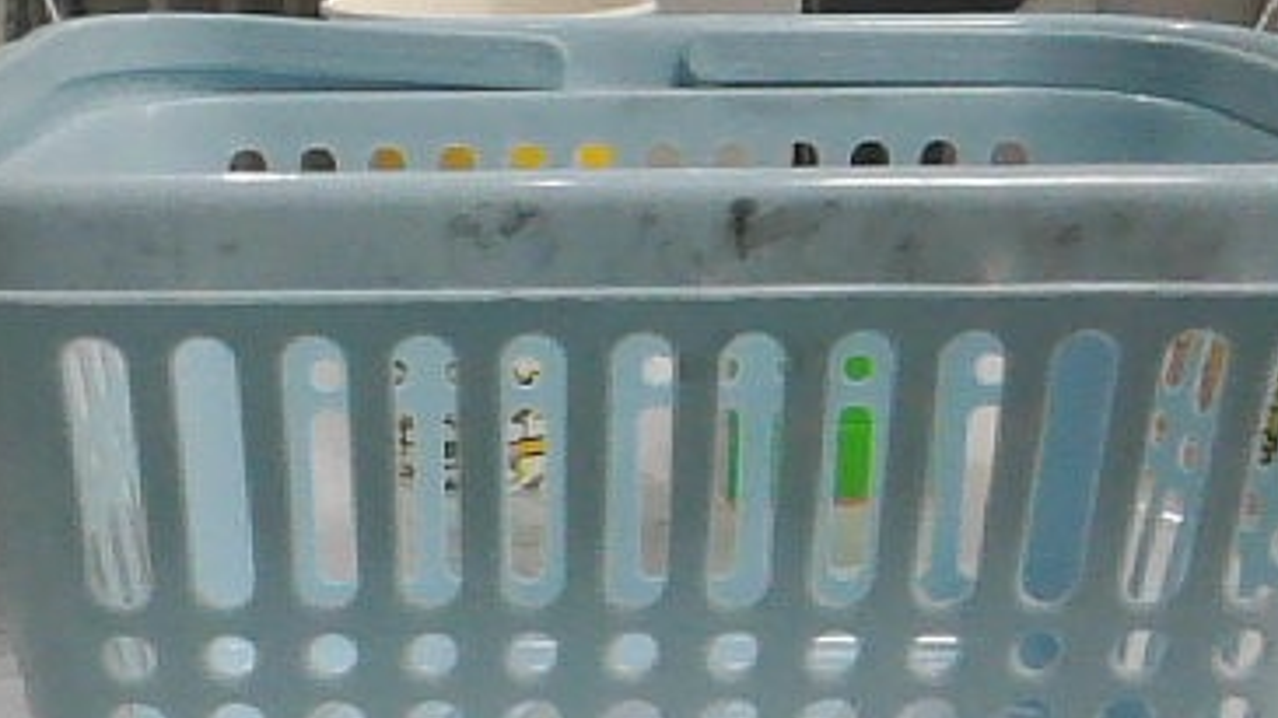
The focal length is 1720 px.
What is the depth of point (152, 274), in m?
0.271
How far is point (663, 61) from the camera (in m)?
0.477
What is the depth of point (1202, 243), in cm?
27.1
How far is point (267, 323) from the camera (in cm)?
29.5
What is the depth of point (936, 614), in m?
0.321
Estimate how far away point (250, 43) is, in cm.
47.0
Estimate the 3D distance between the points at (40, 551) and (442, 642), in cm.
7.6
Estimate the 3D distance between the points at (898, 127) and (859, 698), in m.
0.211
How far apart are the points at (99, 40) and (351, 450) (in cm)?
20.6
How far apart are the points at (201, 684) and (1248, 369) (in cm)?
19.8
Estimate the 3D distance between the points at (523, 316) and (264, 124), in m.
0.209
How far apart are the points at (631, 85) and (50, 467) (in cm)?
23.5
